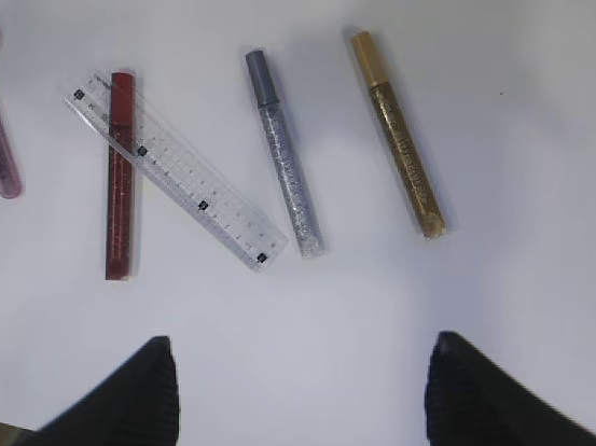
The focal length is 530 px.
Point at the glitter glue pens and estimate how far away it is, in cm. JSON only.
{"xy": [283, 151], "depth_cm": 32.2}
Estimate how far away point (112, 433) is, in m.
0.08
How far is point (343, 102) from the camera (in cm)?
32.7
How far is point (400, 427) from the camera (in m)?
0.34
